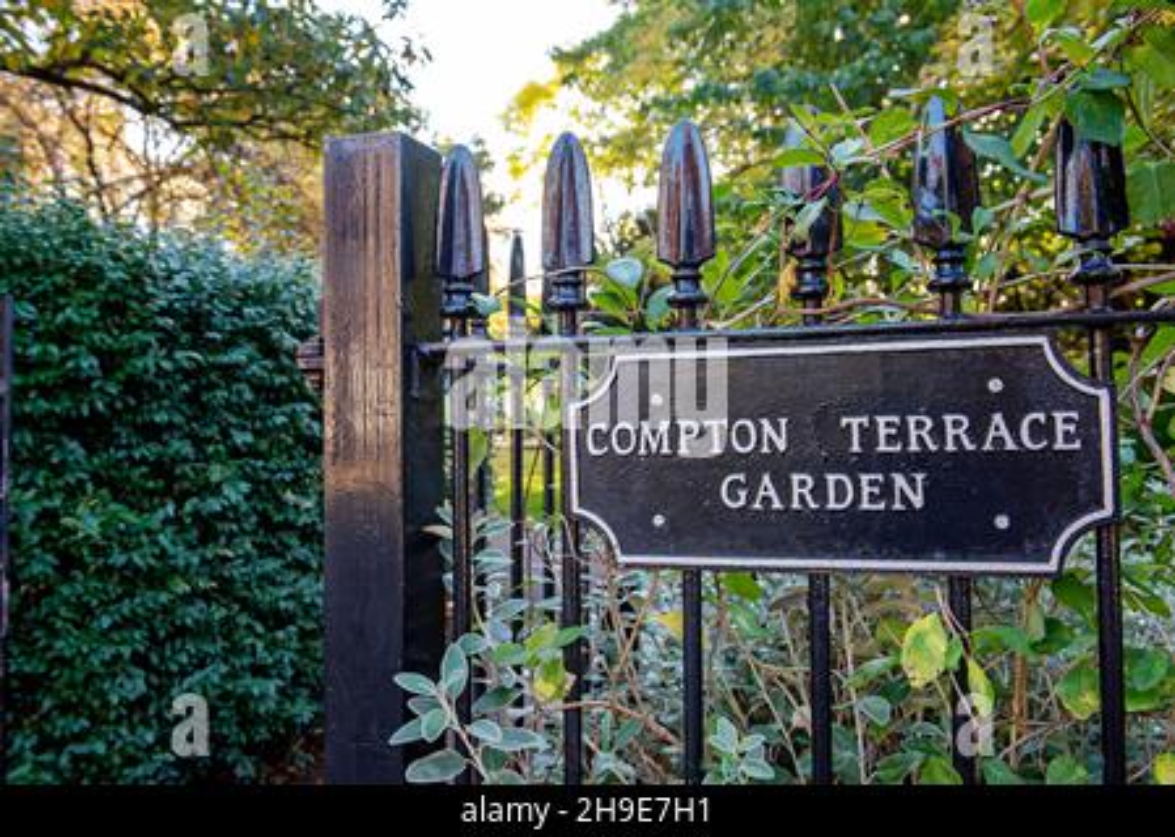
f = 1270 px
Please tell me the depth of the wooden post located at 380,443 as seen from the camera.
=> 1.30 m
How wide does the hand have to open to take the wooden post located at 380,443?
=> 0.11 m
